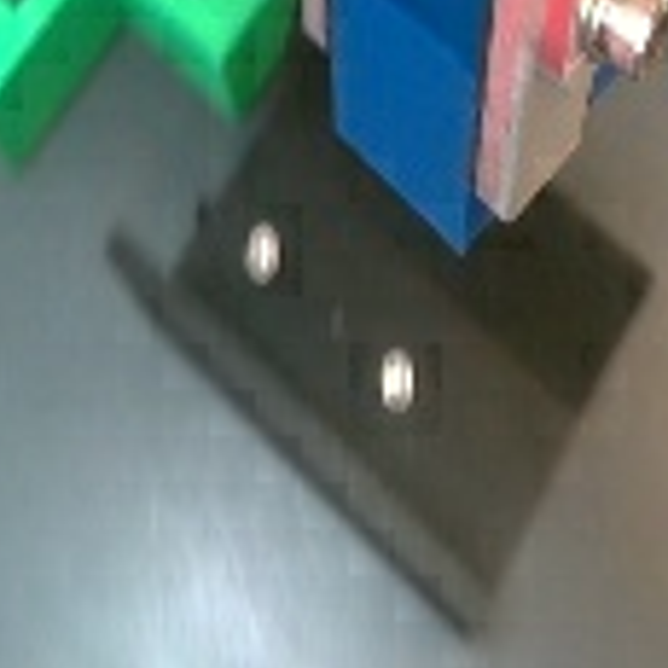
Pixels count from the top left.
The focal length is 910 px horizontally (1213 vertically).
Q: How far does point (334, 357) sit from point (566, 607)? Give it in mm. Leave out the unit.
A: 86
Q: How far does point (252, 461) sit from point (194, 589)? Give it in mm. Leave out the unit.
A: 32
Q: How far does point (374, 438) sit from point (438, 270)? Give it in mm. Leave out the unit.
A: 43
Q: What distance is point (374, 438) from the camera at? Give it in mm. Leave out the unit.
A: 266
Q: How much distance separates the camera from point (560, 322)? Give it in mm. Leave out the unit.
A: 257
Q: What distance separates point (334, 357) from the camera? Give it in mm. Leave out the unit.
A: 272
